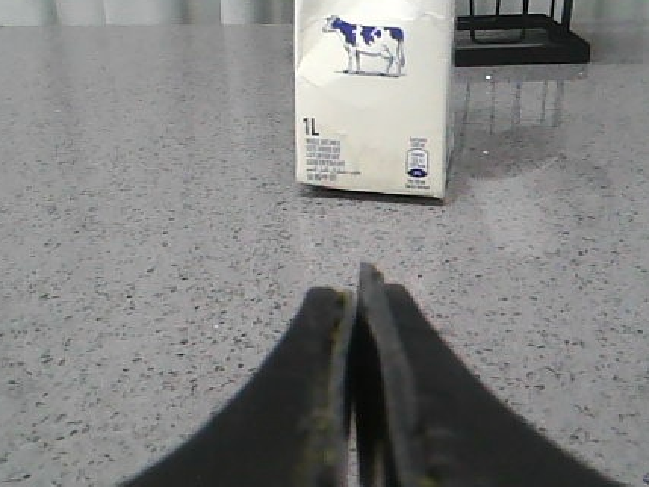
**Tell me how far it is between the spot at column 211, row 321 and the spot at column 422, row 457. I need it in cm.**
~21.4cm

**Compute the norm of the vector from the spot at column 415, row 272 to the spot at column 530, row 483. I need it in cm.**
Looks like 23.8cm.

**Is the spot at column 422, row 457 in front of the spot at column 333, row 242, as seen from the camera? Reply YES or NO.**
YES.

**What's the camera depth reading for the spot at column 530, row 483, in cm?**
Roughly 6.7cm.

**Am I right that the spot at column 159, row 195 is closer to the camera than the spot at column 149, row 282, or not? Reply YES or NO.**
NO.

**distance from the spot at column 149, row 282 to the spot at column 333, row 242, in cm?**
Estimated: 8.0cm.

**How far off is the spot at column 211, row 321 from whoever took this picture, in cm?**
The depth is 28.0cm.

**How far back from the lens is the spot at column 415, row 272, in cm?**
Roughly 30.4cm.

